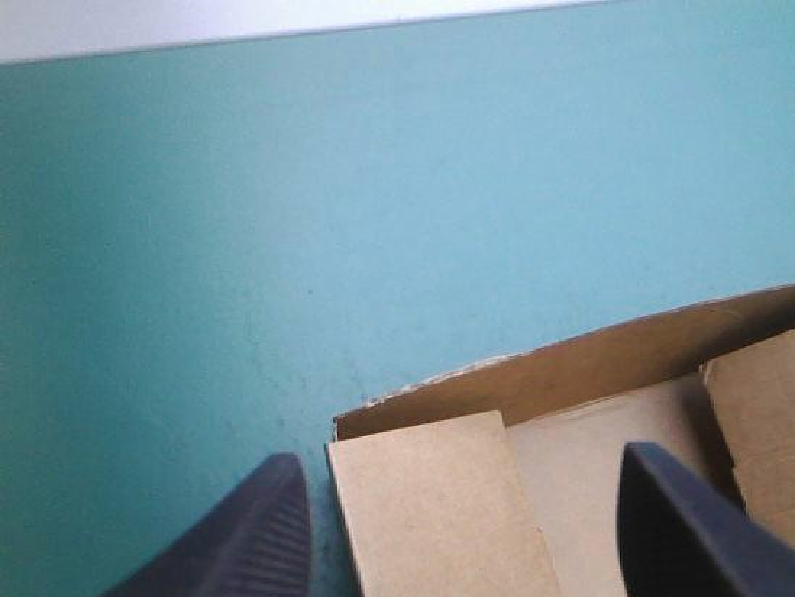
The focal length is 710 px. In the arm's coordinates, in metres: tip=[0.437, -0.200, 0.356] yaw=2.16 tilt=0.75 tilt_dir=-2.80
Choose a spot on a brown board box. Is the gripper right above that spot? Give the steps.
Brown board box: pixel (542, 413)
Spot straight below the gripper: (368, 546)
Error right in the picture ~ 0.108 m
Error up in the picture ~ 0.075 m
Picture right, in the arm's axes = (cos(yaw), sin(yaw)) = (cos(2.16), sin(2.16)) = (-0.556, 0.831)
Picture up, in the arm's axes = (-sin(yaw), cos(yaw)) = (-0.831, -0.556)
Move = error right * picture right + error up * picture up = 0.108 * (-0.556, 0.831) + 0.075 * (-0.831, -0.556) = (-0.122, 0.048) m
Goal = tip + move = (0.437, -0.200) + (-0.122, 0.048) = (0.315, -0.152) m
Distance to move = sqrt((-0.122)**2 + 0.048**2) = 0.131 m
Lined up (within 0.02 m)? 0.131 >= 0.02, so no
